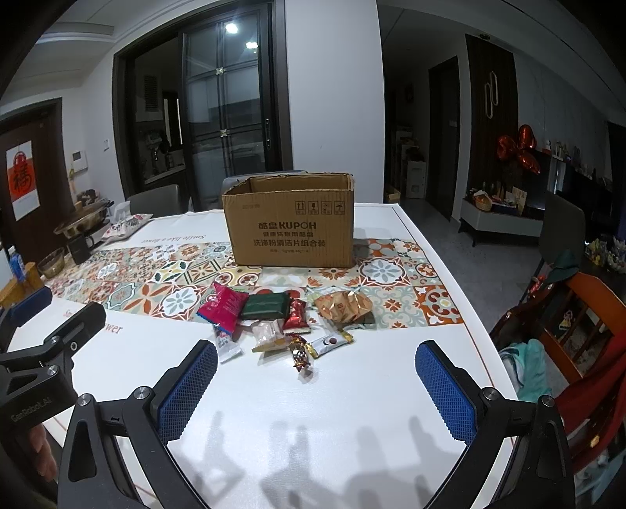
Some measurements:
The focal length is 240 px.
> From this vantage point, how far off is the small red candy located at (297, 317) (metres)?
0.319
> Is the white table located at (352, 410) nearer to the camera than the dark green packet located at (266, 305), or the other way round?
white table
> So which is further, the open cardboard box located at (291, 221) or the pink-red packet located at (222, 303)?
open cardboard box
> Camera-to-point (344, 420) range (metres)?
0.212
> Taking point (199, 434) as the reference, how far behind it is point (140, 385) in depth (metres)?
0.041
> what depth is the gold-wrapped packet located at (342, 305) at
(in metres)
0.310
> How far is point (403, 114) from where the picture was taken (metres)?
3.355
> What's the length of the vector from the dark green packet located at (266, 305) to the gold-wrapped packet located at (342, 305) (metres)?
0.108
